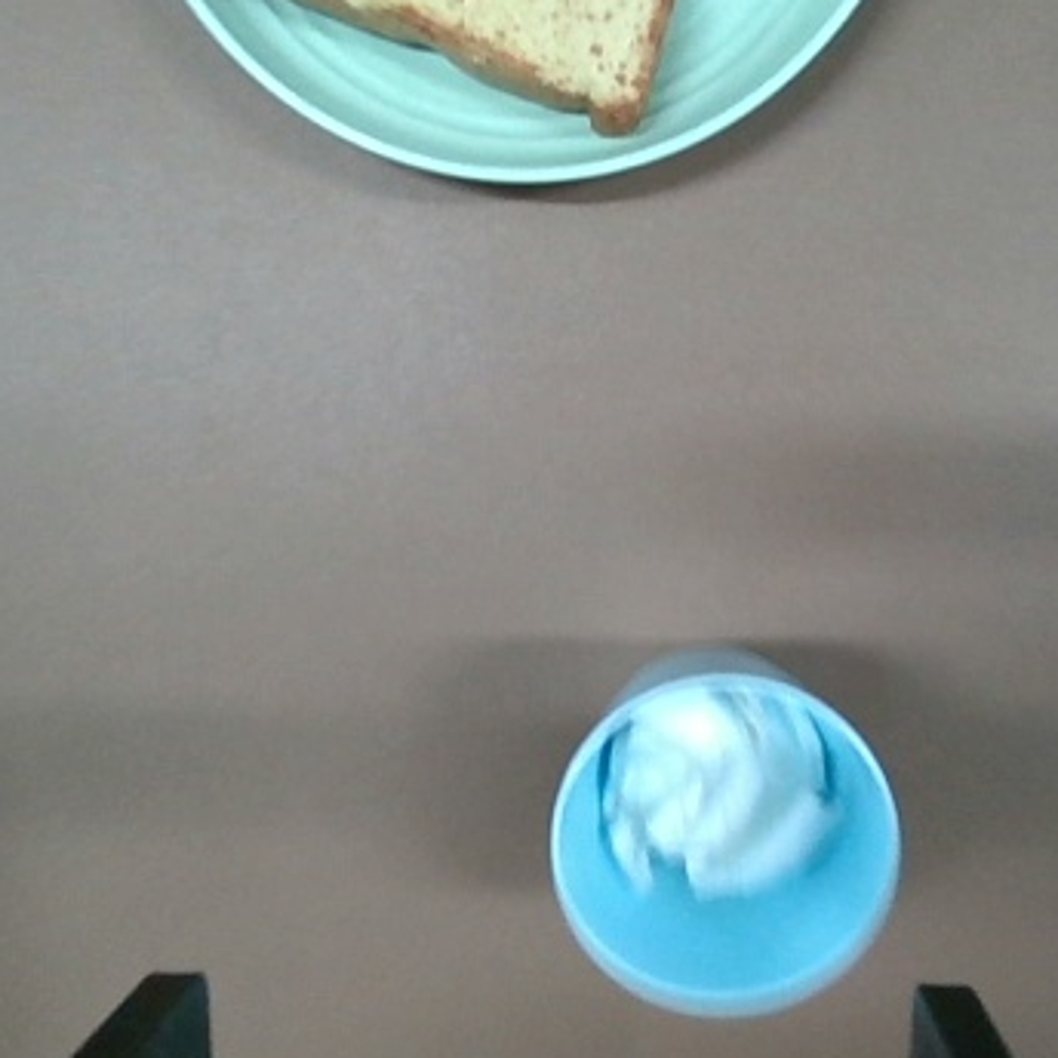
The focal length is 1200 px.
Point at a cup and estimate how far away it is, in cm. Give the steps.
Position in the image: (721, 948)
Opposite edges: (615, 980), (832, 709)
Span in pixels = √((832 − 615)² + (980 − 709)²) = 347 px
Actual span ≈ 8.3 cm
Distance from the camera = focal length × actual span / span in pixels = 1200 × 8.3 / 347 = 28.7 cm
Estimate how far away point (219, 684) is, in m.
0.34
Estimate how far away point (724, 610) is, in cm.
33.8
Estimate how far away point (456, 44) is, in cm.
29.2
